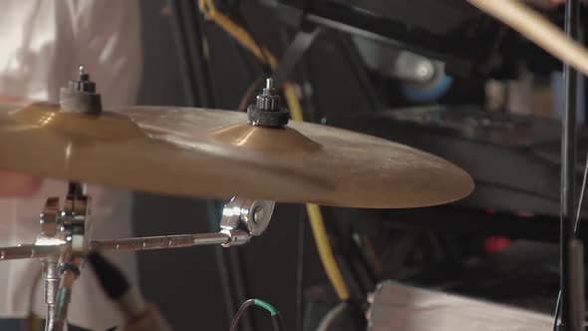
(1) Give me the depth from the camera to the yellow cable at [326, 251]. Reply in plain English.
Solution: The scene depth at the yellow cable at [326, 251] is 1.75 metres.
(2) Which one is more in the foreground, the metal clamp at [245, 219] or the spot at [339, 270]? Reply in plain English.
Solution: Looking at the metal clamp at [245, 219] and the spot at [339, 270], the camera sits closer to the metal clamp at [245, 219].
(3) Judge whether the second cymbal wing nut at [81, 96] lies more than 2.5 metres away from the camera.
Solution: No
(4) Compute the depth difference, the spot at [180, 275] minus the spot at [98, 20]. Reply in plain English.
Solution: Behind the spot at [98, 20], at a greater camera distance, sits the spot at [180, 275], by 0.48 metres.
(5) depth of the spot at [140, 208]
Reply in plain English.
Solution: The scene depth at the spot at [140, 208] is 2.27 metres.
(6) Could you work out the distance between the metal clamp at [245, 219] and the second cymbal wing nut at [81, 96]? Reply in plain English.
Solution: The 3D distance between the metal clamp at [245, 219] and the second cymbal wing nut at [81, 96] comes to 0.21 metres.
